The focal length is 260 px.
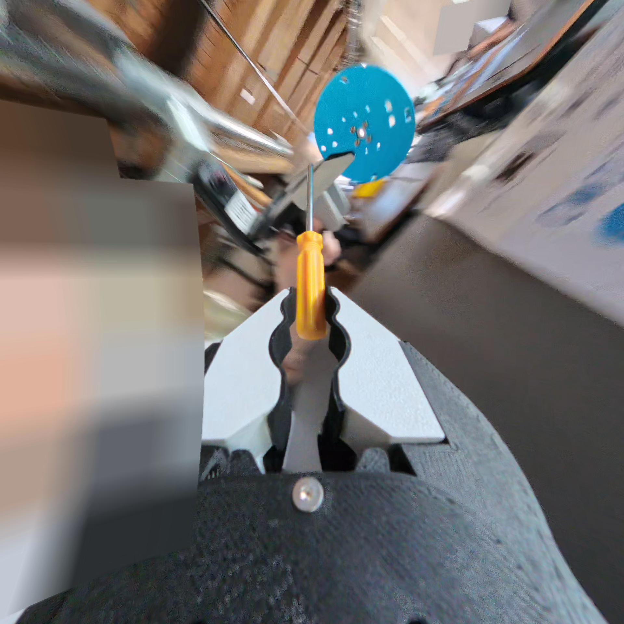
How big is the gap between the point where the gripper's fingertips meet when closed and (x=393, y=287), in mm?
214

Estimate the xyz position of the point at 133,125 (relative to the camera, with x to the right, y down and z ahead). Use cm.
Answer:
(-150.1, -156.6, 220.0)

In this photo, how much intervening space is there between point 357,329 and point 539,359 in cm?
11.7

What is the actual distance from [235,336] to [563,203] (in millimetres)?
250

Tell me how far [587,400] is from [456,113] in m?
3.679

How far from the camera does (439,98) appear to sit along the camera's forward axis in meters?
3.526

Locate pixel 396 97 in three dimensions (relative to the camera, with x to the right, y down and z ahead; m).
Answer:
(0.058, -0.148, 0.181)

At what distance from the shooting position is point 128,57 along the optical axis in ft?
5.508

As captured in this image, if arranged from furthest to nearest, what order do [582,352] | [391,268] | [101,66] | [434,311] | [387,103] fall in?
[101,66]
[391,268]
[434,311]
[387,103]
[582,352]

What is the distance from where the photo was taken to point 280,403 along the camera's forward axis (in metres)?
0.072

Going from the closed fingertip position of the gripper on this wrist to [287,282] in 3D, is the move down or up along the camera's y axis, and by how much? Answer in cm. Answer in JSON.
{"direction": "up", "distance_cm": 2.5}

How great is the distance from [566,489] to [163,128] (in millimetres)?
3197

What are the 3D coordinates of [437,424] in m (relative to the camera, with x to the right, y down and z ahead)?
(0.032, 0.029, 0.067)

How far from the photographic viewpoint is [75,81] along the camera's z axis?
4.702ft

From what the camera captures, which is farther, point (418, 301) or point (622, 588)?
point (418, 301)

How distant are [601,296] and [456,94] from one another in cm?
402.6

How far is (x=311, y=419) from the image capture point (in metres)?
0.299

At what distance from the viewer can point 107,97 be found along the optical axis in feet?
5.478

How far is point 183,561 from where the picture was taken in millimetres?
42

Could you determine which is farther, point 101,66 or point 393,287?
point 101,66

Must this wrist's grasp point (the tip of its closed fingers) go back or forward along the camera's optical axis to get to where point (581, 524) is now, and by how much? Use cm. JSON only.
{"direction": "back", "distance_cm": 5.5}

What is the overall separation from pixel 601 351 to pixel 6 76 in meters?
2.634

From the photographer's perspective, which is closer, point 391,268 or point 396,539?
point 396,539

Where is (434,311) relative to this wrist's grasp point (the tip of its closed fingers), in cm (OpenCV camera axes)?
(11.4, 1.3, 8.7)

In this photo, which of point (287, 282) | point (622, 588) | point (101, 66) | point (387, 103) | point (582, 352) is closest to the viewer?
point (622, 588)

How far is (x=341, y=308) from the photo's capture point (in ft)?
0.372

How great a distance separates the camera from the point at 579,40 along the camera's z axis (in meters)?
1.376
